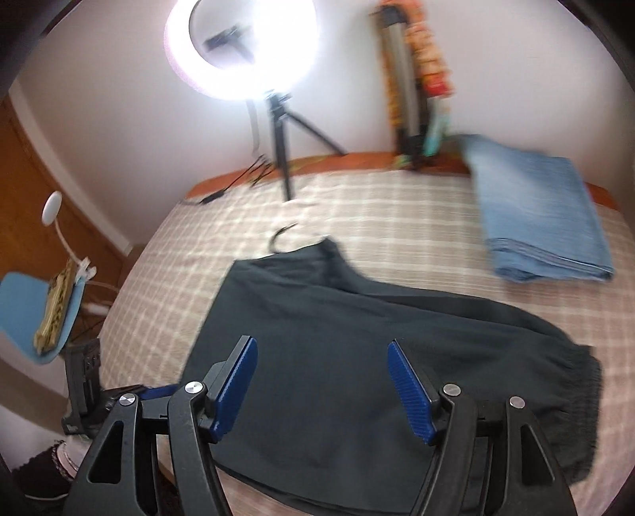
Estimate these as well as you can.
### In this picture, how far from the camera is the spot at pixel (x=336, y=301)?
Estimated at 264 mm.

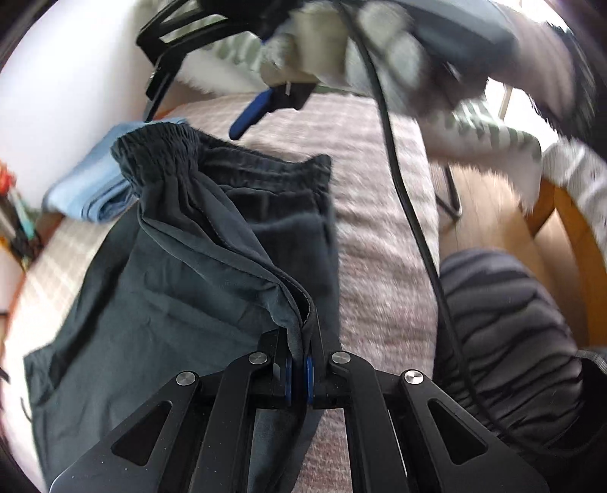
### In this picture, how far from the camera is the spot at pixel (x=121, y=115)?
Estimated at 401 mm.

